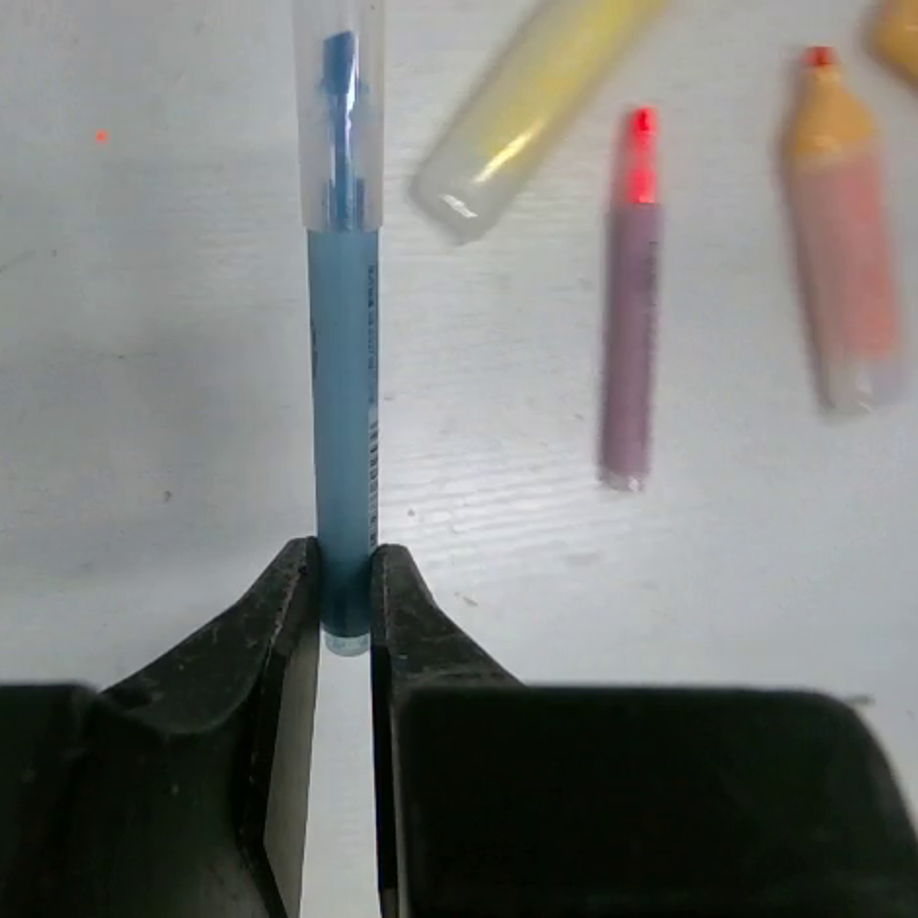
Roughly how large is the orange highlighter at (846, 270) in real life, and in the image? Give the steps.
Actual size ≈ 10.3 cm
Opposite edges: (818, 49), (865, 409)
Size in the image = √((865 − 818)² + (409 − 49)²) = 363 px
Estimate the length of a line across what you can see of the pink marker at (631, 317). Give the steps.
Actual size ≈ 10.7 cm
Opposite edges: (624, 490), (640, 110)
Size in the image = √((640 − 624)² + (490 − 110)²) = 380 px
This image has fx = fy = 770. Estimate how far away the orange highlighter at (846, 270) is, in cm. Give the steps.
Distance = focal length × actual size / size in the image = 770 × 10.3 / 363 = 21.8 cm
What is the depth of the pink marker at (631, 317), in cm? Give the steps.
Distance = focal length × actual size / size in the image = 770 × 10.7 / 380 = 21.7 cm
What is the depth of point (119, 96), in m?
0.19
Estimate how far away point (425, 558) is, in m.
0.23
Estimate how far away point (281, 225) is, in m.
0.20
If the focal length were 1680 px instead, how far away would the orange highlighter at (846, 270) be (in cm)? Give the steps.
Distance = focal length × actual size / size in the image = 1680 × 10.3 / 363 = 47.7 cm
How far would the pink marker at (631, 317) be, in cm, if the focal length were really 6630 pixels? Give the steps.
Distance = focal length × actual size / size in the image = 6630 × 10.7 / 380 = 186.7 cm
